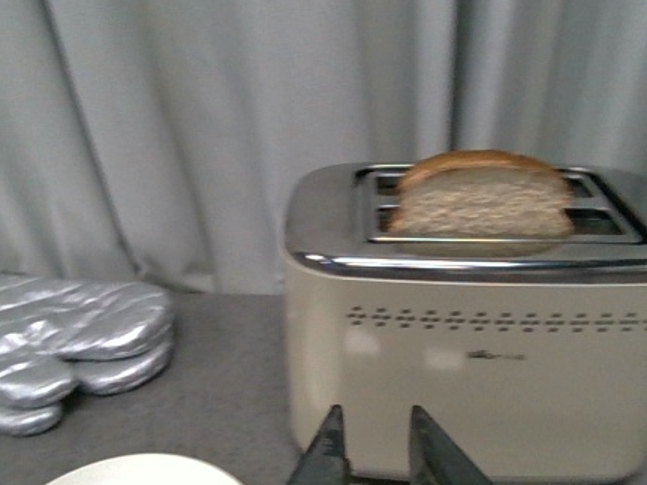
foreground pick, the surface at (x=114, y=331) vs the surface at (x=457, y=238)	surface at (x=457, y=238)
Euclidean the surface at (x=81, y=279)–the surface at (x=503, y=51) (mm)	464
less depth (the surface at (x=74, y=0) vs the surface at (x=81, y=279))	surface at (x=74, y=0)
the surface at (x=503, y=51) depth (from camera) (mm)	509
